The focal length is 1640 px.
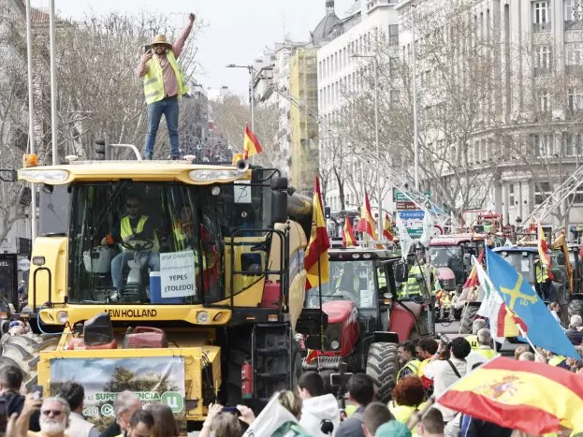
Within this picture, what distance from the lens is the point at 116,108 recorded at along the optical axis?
185 ft

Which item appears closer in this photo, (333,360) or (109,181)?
(109,181)

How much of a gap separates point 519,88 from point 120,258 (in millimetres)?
58729

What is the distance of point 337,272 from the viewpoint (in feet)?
73.8

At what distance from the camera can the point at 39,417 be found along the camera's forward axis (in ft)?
34.4

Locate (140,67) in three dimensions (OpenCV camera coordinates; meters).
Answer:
(-1.59, -1.59, 17.36)

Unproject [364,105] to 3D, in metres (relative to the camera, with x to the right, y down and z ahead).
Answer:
(3.44, -5.34, 77.37)

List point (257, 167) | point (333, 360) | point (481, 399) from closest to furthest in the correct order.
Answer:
point (481, 399) < point (257, 167) < point (333, 360)

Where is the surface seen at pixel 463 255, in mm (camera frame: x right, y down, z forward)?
(4409, 959, 41999)

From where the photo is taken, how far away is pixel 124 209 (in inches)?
586

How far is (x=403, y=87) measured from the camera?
2928 inches

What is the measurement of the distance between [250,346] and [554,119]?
194 ft

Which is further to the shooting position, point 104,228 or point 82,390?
point 104,228

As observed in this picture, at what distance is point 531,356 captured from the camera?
13.7 metres

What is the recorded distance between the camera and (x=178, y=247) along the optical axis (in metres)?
14.8

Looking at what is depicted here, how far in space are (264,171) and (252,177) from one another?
162 mm

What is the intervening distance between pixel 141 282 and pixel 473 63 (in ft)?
178

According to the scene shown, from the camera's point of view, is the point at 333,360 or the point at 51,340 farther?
the point at 333,360

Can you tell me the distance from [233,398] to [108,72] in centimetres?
4259

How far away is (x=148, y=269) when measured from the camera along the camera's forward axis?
14.8 m

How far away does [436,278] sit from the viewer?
4069cm

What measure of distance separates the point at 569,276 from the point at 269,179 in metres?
21.3

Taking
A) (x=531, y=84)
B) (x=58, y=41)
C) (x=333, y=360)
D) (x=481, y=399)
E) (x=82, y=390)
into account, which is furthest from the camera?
(x=531, y=84)
